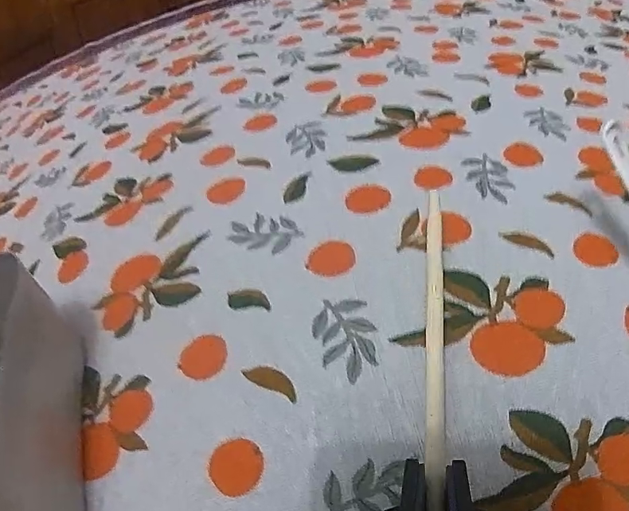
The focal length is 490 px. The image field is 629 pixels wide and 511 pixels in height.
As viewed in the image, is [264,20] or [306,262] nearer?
[306,262]

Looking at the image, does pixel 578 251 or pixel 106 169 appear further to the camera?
pixel 106 169

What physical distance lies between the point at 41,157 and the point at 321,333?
0.32 metres

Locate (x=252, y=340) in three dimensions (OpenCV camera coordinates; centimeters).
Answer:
(-2.5, 3.2, 19.0)

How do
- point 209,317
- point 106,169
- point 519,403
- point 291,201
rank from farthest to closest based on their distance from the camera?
point 106,169 > point 291,201 > point 209,317 > point 519,403

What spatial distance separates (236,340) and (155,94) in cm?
28.1

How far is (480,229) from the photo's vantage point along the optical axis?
0.21m

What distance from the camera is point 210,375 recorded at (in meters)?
0.18

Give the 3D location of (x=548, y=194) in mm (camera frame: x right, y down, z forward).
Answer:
(110, -33, 217)

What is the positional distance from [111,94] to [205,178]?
0.23m

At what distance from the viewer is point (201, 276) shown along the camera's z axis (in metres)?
0.22

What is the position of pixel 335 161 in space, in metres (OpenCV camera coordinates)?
(0.010, -0.050, 0.261)

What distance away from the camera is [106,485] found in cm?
15.9

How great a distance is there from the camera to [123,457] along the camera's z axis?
0.17 metres

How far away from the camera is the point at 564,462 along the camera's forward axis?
13.0 cm

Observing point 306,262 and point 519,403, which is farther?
point 306,262

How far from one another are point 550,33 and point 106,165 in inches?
14.51

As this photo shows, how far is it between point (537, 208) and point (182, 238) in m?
0.17

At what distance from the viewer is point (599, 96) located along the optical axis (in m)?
0.28

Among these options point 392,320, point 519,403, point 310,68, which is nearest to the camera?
point 519,403

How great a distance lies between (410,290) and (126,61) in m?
0.45

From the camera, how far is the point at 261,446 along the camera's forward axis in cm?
15.8

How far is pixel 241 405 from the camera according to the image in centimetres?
17.1
